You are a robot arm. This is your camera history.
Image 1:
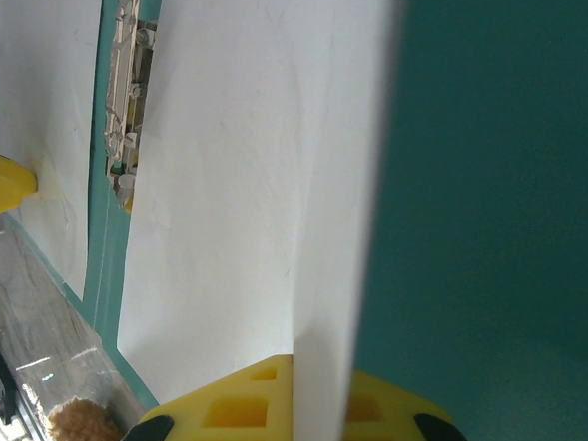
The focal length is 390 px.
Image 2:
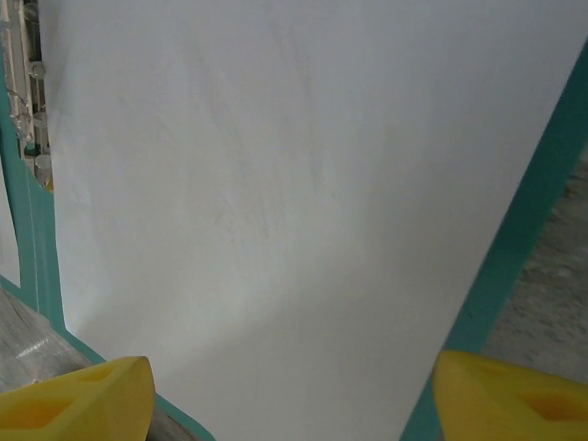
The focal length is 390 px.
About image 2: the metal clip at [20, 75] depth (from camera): 19.8 cm.
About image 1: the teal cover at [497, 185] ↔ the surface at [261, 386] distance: 7.5 cm.
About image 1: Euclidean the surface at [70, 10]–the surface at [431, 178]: 25.0 cm.
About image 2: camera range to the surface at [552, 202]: 10.4 cm.
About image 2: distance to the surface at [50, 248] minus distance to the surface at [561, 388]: 17.1 cm.
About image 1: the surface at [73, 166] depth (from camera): 26.4 cm.
